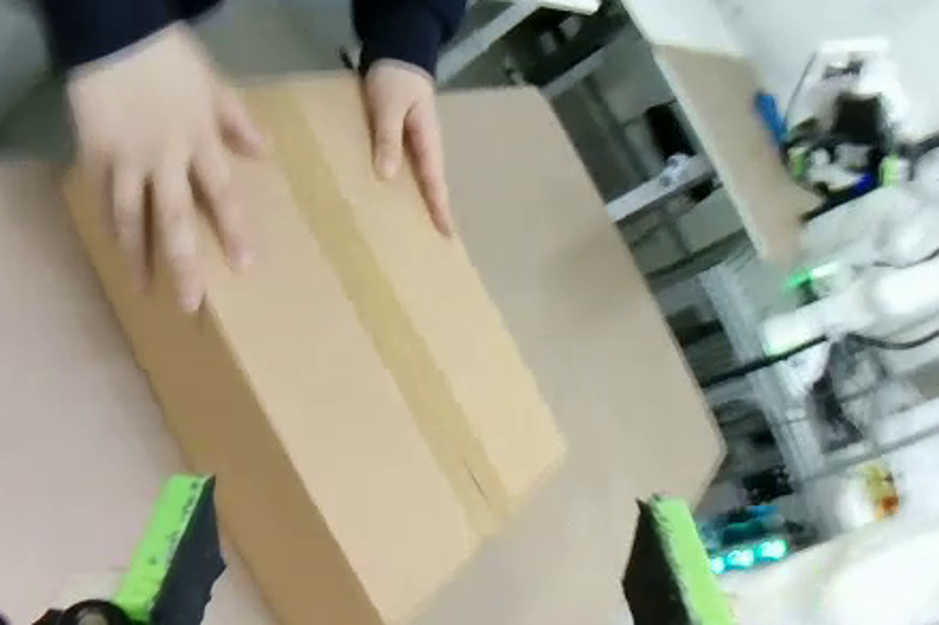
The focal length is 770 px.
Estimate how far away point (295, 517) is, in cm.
44.8
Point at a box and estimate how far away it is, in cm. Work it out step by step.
Location: (348, 380)
Endpoints: (234, 179), (445, 584)
Apparent span = √((445 - 234)² + (584 - 179)²) = 457 px
Physical span ≈ 28.9 cm
Distance = focal length · physical span / apparent span = 770 · 28.9 / 457 = 48.7 cm
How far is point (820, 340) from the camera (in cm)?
164.3
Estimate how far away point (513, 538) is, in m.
0.677
